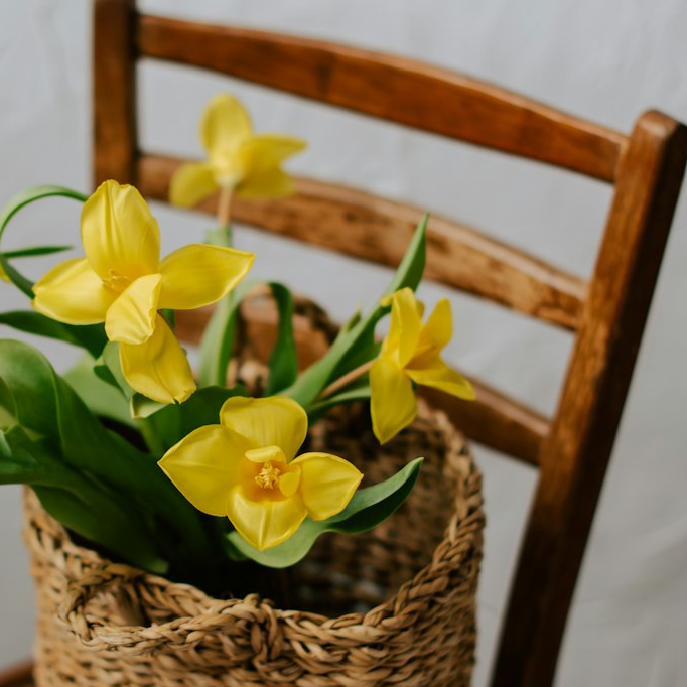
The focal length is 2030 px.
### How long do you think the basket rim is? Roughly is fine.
21 cm

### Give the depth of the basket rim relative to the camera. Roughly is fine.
98 cm

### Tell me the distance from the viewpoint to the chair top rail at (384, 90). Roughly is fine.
126 cm

